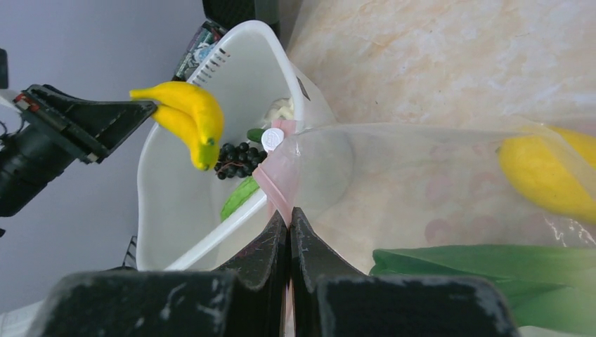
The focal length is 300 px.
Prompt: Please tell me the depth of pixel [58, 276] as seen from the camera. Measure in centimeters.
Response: 71 centimeters

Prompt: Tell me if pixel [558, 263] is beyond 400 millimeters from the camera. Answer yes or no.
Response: no

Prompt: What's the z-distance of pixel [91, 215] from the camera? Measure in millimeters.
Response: 742 millimeters

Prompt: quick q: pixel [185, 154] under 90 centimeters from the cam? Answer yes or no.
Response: yes

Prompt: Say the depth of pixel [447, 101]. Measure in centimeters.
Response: 35 centimeters

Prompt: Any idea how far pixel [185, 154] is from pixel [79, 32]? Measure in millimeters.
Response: 432 millimeters

